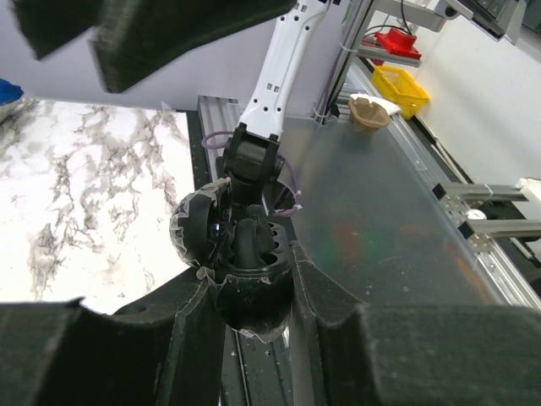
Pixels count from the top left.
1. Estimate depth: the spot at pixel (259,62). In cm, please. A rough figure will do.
approx. 72 centimeters
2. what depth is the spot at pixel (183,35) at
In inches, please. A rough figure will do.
approx. 4 inches
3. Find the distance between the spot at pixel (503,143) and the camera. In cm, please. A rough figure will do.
approx. 206 centimeters
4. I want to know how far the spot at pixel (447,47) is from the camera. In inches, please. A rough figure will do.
approx. 94 inches
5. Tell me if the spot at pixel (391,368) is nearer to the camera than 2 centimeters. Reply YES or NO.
NO
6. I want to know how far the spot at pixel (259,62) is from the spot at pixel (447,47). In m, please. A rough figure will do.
approx. 2.29 meters
